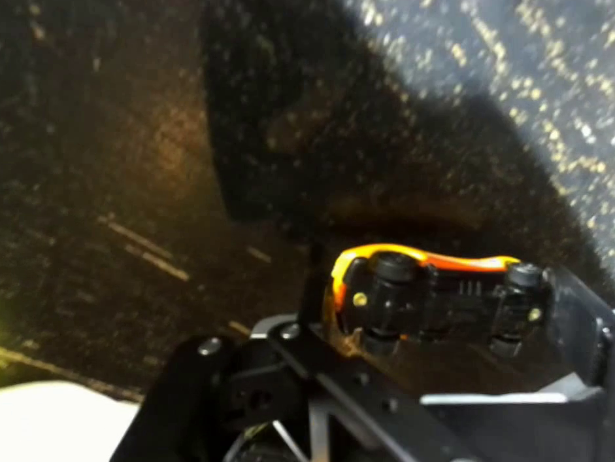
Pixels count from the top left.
The range from the camera to the small toy car seen at [464, 293] is 0.14 meters.
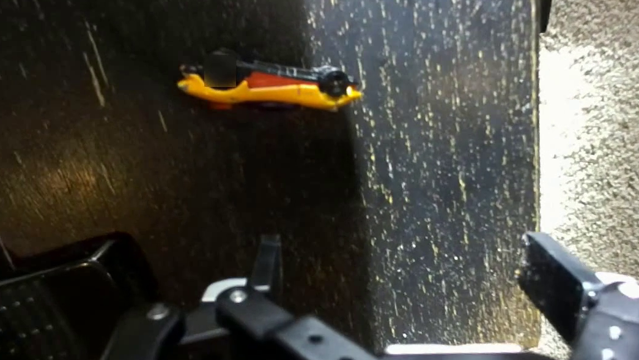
The range from the camera to the orange-yellow toy car seen at [272, 92] is 0.18 meters.
